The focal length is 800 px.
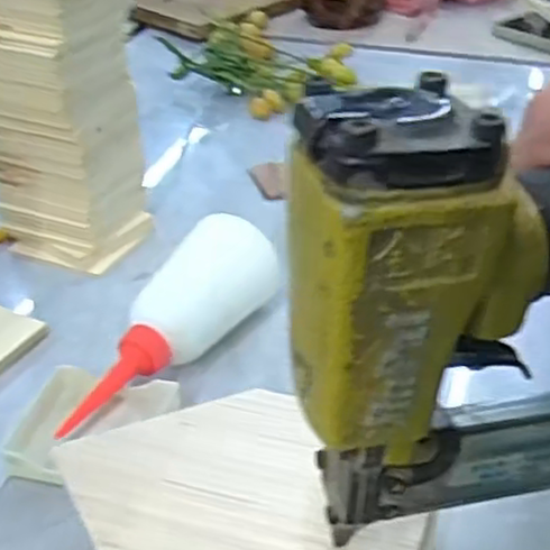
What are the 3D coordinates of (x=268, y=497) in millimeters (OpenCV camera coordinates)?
(-2, 85, 296)

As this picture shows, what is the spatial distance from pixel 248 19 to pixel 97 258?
0.493 meters

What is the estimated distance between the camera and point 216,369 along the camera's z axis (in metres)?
0.479

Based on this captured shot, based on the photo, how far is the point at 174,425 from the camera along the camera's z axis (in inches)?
12.98

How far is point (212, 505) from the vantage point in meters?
0.294

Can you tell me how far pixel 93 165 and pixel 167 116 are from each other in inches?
11.37

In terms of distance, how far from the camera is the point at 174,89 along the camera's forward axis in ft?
2.785

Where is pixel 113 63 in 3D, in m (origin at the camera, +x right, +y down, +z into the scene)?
(-0.108, -0.141, 0.554)

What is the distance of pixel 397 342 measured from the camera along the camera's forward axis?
0.670 feet

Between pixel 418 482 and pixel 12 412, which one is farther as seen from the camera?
pixel 12 412

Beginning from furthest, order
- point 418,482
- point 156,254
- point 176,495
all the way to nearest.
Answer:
point 156,254 > point 176,495 > point 418,482

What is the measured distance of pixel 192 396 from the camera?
47.4cm

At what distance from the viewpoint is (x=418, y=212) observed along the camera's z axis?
0.612 feet

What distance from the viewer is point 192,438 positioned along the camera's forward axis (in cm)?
32.5

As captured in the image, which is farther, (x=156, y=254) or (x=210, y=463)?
(x=156, y=254)

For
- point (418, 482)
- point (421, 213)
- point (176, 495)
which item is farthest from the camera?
point (176, 495)

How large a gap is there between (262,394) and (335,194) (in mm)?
174

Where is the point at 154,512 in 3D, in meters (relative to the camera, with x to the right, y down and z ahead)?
(-0.045, 0.089, 0.293)

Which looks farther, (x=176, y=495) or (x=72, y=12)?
(x=72, y=12)

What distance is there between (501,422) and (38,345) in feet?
1.119

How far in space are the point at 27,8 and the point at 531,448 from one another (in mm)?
400

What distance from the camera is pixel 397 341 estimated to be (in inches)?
8.03
